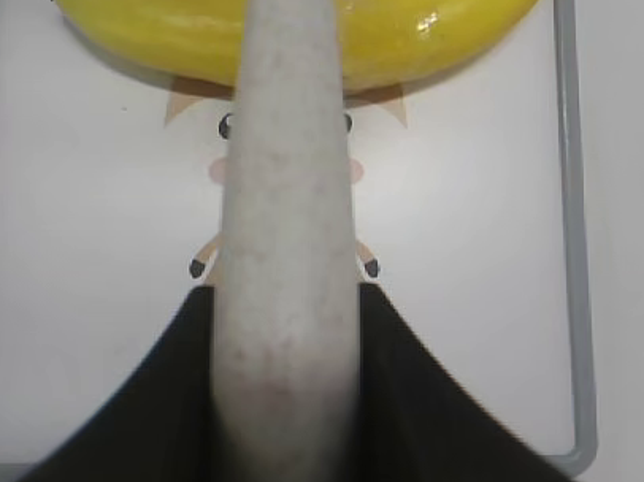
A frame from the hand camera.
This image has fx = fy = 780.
Operator: Give me the range from the camera to the knife handle at (287,154).
(1) 5.1 centimetres
(2) 7.4 centimetres
(3) 10.7 centimetres
Robot: (3) 10.7 centimetres
Operator: depth from camera for the surface at (310,35)
(1) 12.4 centimetres
(2) 6.1 centimetres
Robot: (1) 12.4 centimetres
Operator: closest to cam between the surface at (153,195) and the surface at (254,54)?
(1) the surface at (153,195)
(2) the surface at (254,54)
Robot: (2) the surface at (254,54)
Operator: How far away from the viewer does the surface at (441,278) sit?
(1) 15.6 centimetres
(2) 28.0 centimetres
Robot: (2) 28.0 centimetres
Operator: Based on this photo, what's the distance between the knife handle at (287,154) and the surface at (310,35)?
(1) 1.3 centimetres
(2) 2.7 centimetres
Robot: (2) 2.7 centimetres
